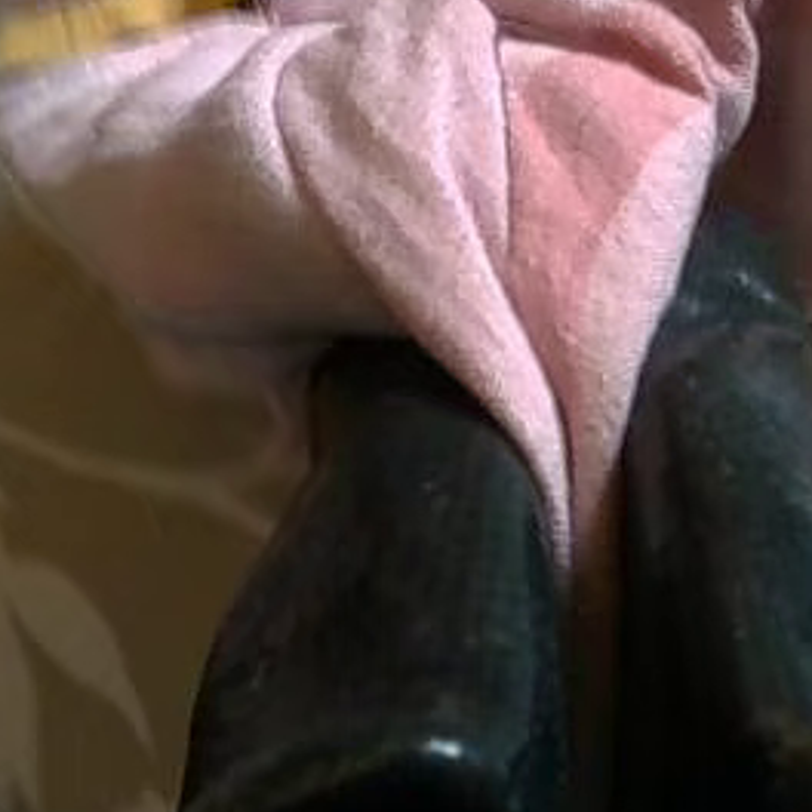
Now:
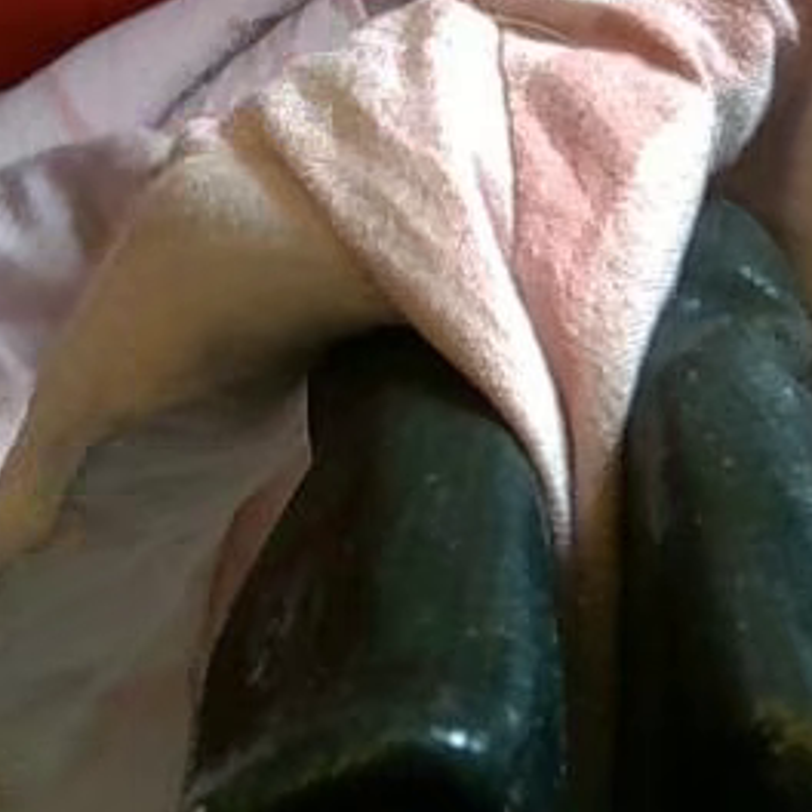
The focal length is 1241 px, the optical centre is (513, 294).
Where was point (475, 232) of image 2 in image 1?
moved
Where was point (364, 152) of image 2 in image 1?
moved
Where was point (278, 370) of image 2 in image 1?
on the gripper
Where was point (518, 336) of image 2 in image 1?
moved
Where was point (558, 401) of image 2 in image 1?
moved
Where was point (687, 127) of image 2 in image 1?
moved
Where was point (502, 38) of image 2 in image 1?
on the gripper
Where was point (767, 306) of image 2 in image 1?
on the gripper
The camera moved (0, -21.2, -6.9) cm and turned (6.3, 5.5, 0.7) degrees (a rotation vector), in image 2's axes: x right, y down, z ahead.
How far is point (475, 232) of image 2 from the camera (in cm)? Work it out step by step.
Match in image 1: it moved, so can't triangulate
Depth by eye: about 7.3 cm
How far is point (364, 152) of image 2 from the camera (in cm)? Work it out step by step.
Match in image 1: it moved, so can't triangulate
Depth by eye: about 7.7 cm
